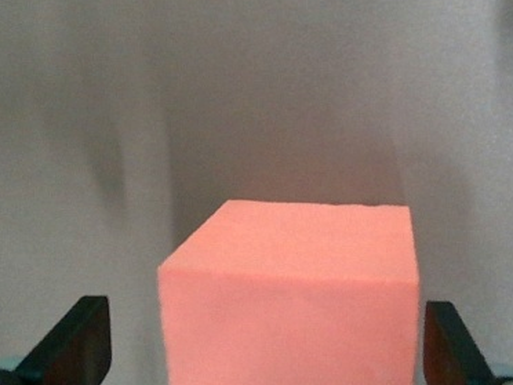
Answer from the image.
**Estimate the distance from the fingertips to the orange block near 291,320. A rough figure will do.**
Around 5 centimetres to the orange block near 291,320.

